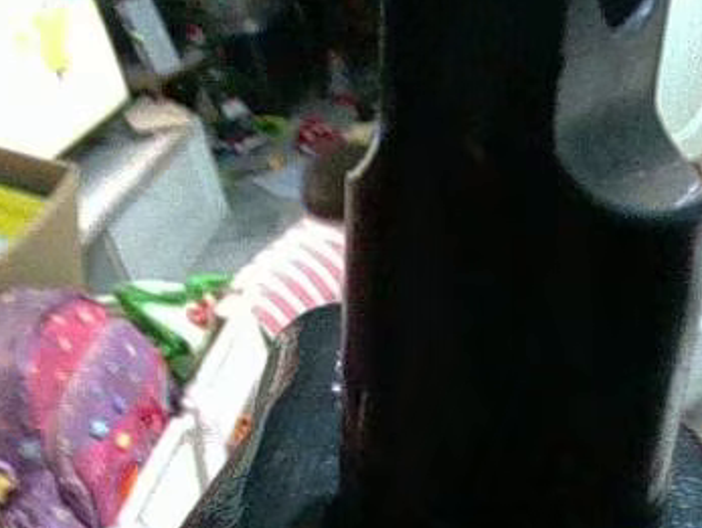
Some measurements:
Input: Camera distance of the spot at (211, 290)? (Unit: inches) Roughly is fine.
Output: roughly 37 inches
Input: Which is at less depth: the spot at (205, 375) or the spot at (298, 448)?
Output: the spot at (298, 448)
Input: Figure out whether the spot at (334, 514) or the spot at (185, 344) is nearer the camera.
Output: the spot at (334, 514)
